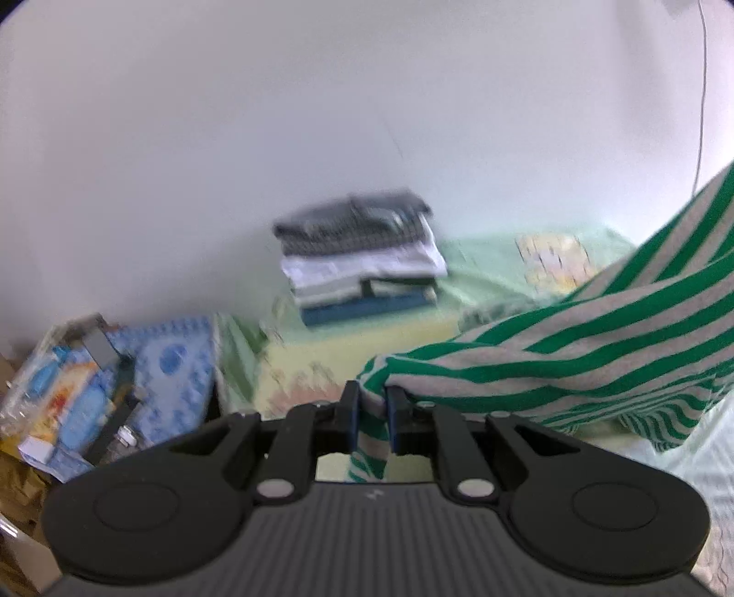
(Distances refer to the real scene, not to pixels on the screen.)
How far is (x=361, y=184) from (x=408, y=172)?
3.63 inches

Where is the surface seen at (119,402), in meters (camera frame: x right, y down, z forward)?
(-0.507, 0.186, 0.505)

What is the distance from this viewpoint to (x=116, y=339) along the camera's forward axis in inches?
26.34

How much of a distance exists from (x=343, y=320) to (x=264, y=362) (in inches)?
5.83

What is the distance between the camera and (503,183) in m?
0.636

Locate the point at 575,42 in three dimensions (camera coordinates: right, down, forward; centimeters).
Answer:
(39.1, -52.7, 44.3)

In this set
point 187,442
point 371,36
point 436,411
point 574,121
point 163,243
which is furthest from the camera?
point 163,243

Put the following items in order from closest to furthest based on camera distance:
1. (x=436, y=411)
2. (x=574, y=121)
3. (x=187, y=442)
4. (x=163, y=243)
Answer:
(x=187, y=442)
(x=436, y=411)
(x=574, y=121)
(x=163, y=243)

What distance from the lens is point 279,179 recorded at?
598mm

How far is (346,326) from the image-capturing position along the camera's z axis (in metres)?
0.563

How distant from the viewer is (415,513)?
0.054 metres

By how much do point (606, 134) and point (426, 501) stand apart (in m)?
0.819

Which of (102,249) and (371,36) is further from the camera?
(102,249)

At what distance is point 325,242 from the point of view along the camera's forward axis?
508 mm

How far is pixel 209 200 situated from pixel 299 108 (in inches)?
10.07

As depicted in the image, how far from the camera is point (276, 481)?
61mm

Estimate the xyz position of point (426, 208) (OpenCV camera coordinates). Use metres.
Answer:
(0.075, -0.156, 0.525)

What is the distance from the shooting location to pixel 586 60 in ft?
1.524

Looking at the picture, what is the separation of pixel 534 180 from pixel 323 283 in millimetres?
485

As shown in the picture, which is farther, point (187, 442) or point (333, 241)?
point (333, 241)

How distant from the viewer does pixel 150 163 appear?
21.00 inches

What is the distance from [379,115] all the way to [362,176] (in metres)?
0.122

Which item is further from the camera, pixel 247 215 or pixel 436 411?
pixel 247 215
